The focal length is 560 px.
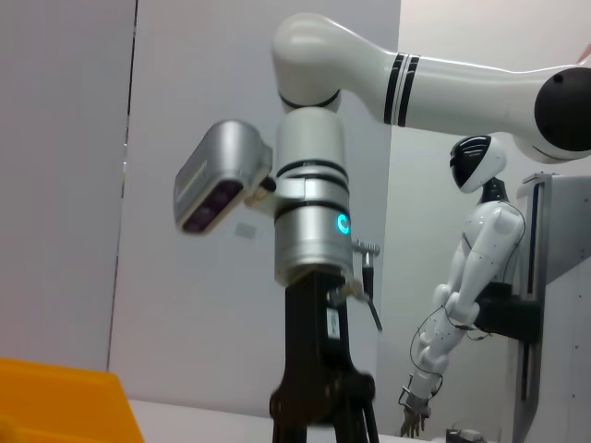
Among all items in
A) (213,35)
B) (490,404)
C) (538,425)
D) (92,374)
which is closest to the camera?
(92,374)

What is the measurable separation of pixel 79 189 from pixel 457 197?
187.6 centimetres

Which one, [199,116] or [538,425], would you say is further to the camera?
[538,425]

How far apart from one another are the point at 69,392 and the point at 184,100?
0.47 m

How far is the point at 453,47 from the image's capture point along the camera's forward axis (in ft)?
7.73

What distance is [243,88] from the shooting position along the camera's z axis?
830 millimetres

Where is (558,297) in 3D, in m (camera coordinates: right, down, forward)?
(0.899, 0.247, 1.900)

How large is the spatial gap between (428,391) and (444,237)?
2.424 feet

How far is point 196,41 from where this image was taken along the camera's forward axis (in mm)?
839

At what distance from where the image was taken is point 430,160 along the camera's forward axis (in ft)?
7.92

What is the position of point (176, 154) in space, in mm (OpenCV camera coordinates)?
(-168, -104, 843)

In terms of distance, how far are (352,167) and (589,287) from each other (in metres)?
1.47

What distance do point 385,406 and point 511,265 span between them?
2.746ft

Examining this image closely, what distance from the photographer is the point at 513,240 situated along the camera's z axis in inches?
71.63

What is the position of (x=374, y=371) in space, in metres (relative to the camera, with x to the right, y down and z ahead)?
(0.119, 0.207, 0.791)

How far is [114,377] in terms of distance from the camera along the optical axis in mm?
506

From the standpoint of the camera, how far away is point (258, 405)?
81.6 centimetres

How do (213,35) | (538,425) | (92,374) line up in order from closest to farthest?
1. (92,374)
2. (213,35)
3. (538,425)

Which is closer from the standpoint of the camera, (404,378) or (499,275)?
(499,275)

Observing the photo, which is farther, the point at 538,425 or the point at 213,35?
the point at 538,425

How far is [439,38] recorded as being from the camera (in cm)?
236.5

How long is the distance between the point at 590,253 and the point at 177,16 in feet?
5.26

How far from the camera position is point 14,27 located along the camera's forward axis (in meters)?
0.84
